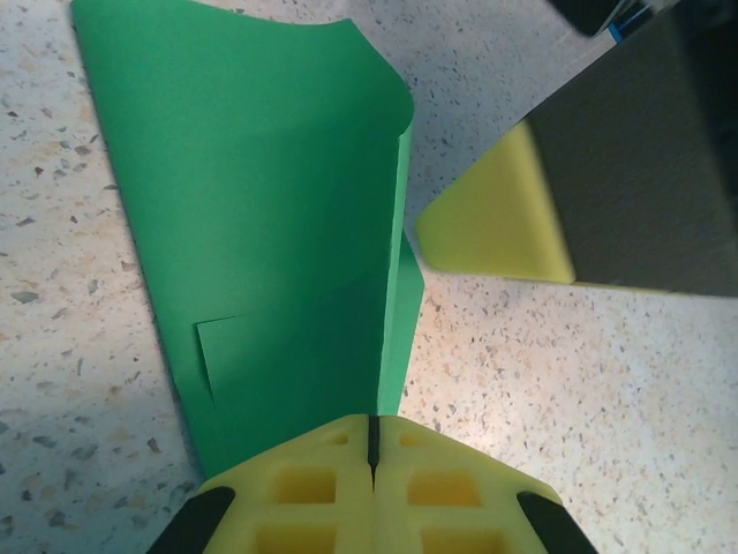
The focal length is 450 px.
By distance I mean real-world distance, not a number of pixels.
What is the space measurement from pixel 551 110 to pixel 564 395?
0.14 metres

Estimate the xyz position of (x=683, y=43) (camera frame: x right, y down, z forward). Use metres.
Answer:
(0.061, -0.045, 0.086)

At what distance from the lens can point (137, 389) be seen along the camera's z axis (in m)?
0.10

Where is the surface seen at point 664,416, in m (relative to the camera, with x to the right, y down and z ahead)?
(0.158, 0.075, 0.237)

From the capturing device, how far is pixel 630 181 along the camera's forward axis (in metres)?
0.09

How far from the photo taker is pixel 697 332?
1.010ft

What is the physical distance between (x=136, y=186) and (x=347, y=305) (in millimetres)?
67

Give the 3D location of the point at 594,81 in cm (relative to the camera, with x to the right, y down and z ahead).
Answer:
(4.5, -3.9, 8.9)

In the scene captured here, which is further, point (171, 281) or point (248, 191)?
point (248, 191)

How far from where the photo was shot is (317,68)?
0.542 feet

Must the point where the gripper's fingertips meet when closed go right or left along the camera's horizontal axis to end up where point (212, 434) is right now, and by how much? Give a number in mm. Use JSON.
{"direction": "left", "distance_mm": 38}

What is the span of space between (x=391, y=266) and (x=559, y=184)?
7.0 centimetres

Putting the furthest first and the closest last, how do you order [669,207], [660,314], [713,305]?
[713,305] > [660,314] > [669,207]

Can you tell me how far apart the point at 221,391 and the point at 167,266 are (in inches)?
1.35

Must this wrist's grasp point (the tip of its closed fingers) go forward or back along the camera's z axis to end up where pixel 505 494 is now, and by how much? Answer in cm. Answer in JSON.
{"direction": "back", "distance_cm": 3.2}

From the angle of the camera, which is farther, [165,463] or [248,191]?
[248,191]

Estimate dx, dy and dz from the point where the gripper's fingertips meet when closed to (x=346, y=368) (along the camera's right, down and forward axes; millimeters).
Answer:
(-8, -8, 37)

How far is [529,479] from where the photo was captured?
6.6 centimetres

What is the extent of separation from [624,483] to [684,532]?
1.85 inches

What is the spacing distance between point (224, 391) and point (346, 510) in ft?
0.20

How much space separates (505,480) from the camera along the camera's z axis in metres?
0.07

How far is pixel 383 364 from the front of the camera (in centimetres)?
13.9

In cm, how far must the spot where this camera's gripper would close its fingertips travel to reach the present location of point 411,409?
5.2

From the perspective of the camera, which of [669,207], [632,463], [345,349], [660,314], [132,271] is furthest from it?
[660,314]

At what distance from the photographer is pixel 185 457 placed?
102mm

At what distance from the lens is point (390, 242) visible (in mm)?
154

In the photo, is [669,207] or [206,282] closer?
[669,207]
